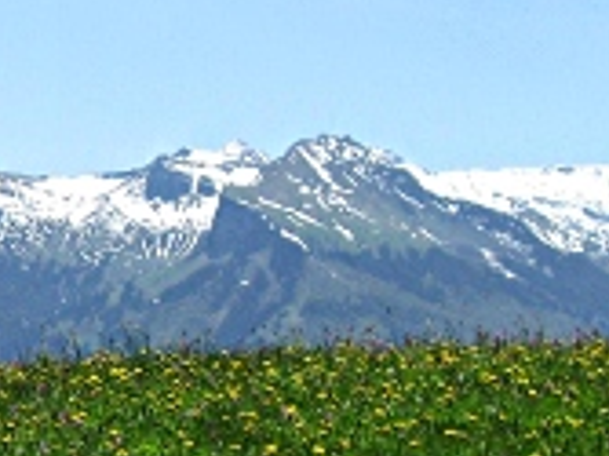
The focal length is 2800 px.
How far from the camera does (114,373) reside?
916 inches

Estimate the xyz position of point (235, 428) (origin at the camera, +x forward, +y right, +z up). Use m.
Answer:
(19.78, -0.49, -1.40)

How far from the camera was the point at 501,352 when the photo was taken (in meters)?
24.8

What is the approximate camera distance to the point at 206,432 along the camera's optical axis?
1968 cm

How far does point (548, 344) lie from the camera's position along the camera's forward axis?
25.3 metres

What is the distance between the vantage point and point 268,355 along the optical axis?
24861 mm

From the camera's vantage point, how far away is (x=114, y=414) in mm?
20504

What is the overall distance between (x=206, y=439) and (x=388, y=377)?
11.2 ft

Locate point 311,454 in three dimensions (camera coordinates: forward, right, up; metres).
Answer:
(18.43, 0.03, -1.47)

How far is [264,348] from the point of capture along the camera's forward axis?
25645 mm

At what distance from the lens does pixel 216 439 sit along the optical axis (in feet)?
63.5

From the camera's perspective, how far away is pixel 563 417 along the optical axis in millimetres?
20129

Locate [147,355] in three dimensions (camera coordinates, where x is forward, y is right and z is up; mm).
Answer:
(24686, -1373, -1121)
